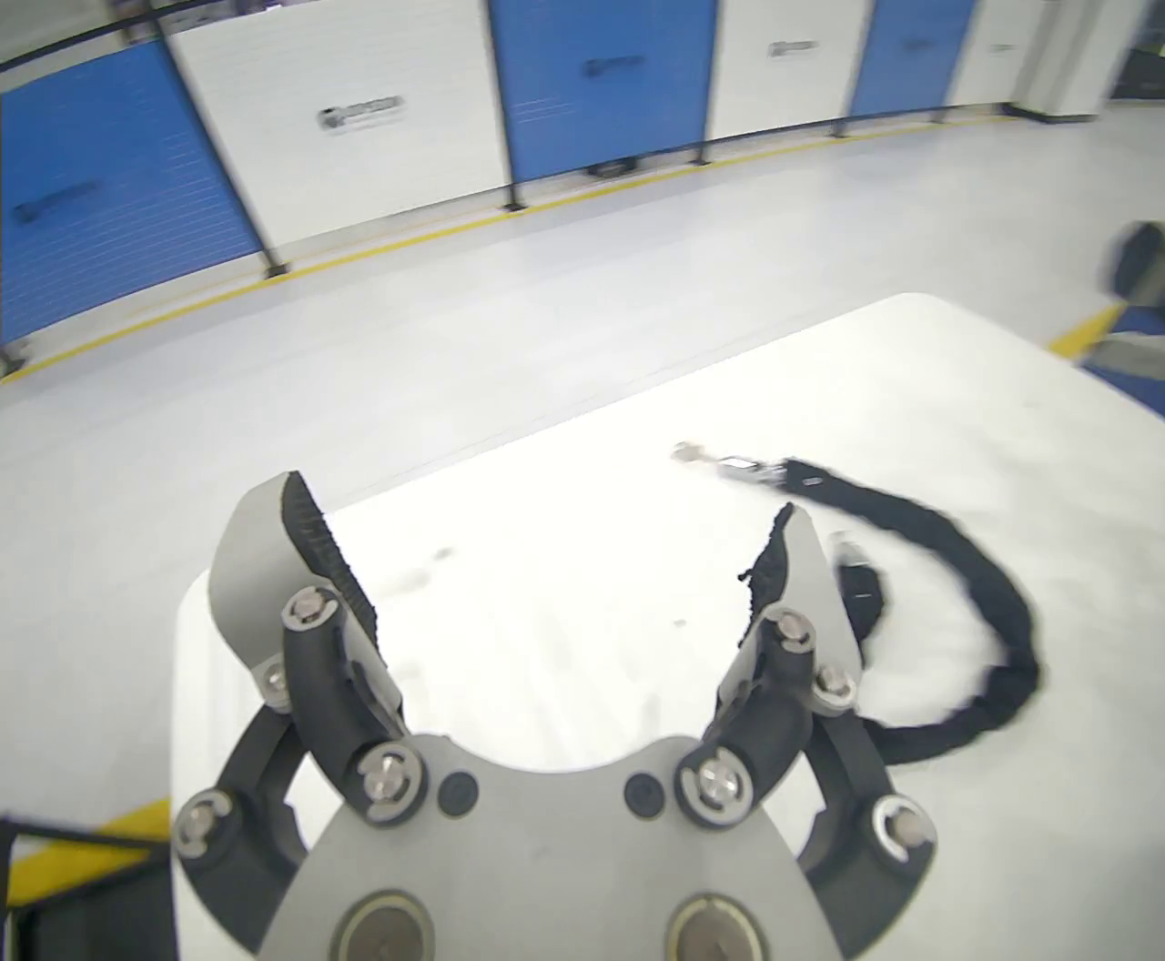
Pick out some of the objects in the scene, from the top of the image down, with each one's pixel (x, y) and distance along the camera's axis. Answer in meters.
- white barrier panel: [779, 63]; 2.794 m
- blue barrier panel: [584, 83]; 2.372 m
- white barrier panel: [328, 116]; 1.968 m

